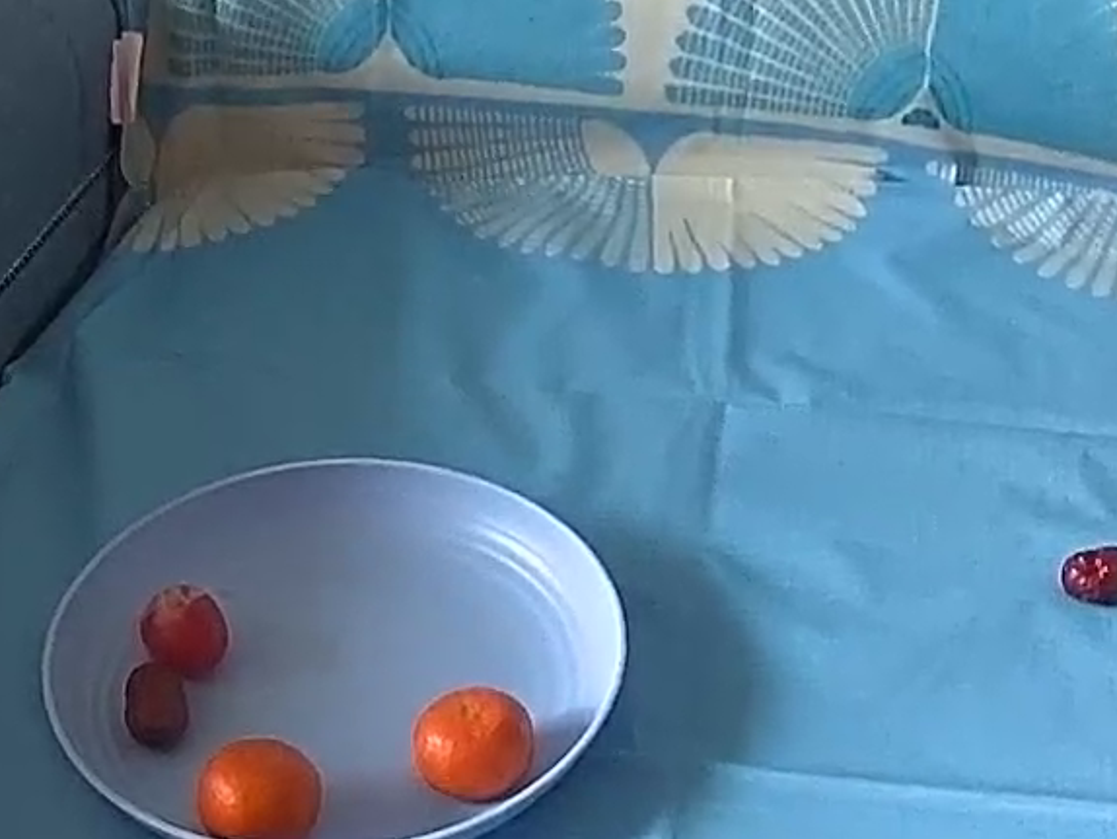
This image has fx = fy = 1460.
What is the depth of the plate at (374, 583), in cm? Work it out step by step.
Real size ≈ 19.6 cm
Edge pixels: (43, 665), (623, 665)
Size in pixels = 623 - 43 = 580 px
Depth = focal length · real size / size in pixels = 1460 · 19.6 / 580 = 49.3 cm
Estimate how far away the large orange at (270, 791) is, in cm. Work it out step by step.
Real size ≈ 3.8 cm
Edge pixels: (197, 786), (321, 796)
Size in pixels = √((321 - 197)² + (796 - 786)²) = 124 px
Depth = focal length · real size / size in pixels = 1460 · 3.8 / 124 = 44.7 cm
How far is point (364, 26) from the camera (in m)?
0.793
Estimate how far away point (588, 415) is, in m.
0.628
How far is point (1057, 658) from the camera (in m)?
0.486
